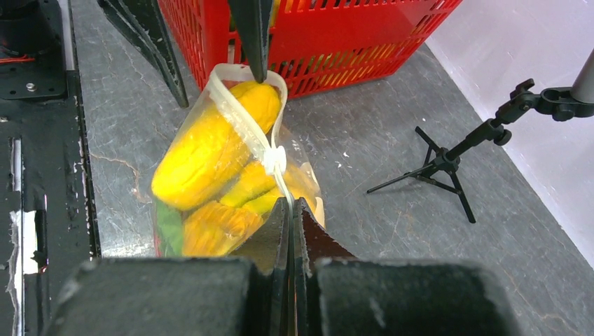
When the point at (528, 61) and the point at (380, 21) are compared by distance to the camera, the closer is the point at (380, 21).
Comparing the point at (568, 272) and the point at (384, 24), the more distant object is the point at (568, 272).
Comparing the point at (543, 238) with the point at (19, 203), the object at greater depth is the point at (543, 238).
